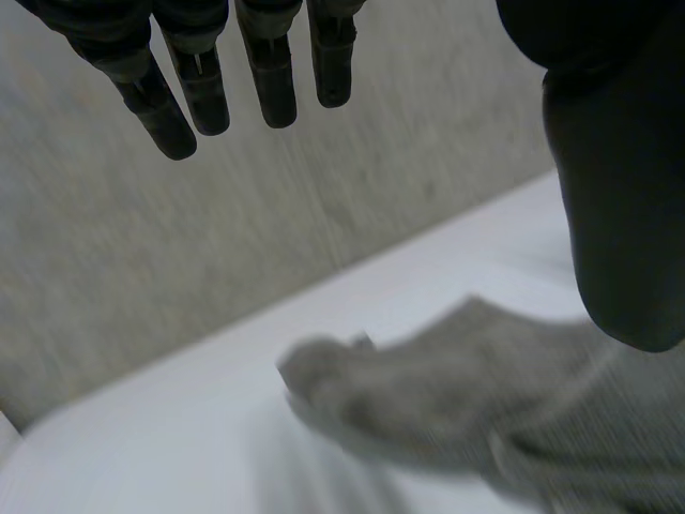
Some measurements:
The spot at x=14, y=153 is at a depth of 0.565 m.
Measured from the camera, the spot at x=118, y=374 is 0.673 m away.
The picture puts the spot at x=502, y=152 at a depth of 0.812 m.
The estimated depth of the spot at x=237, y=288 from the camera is 0.705 m.
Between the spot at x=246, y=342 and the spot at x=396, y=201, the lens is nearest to the spot at x=246, y=342.
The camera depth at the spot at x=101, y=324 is 0.648 m.
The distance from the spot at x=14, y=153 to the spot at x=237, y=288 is 0.358 m.
